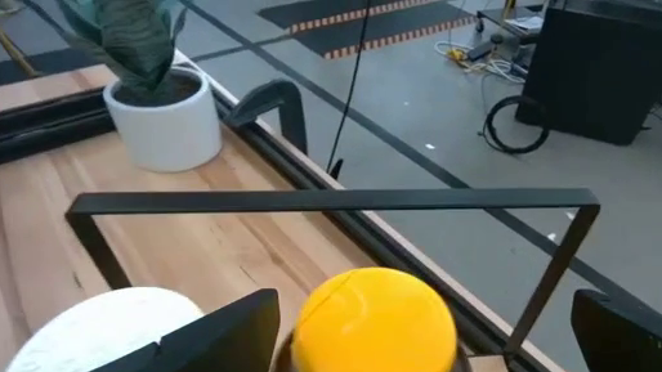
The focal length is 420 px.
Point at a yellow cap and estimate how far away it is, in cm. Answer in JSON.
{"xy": [375, 334], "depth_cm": 11.8}
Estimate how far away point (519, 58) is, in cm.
262.5
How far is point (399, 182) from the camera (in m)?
1.76
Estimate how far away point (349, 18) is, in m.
3.05
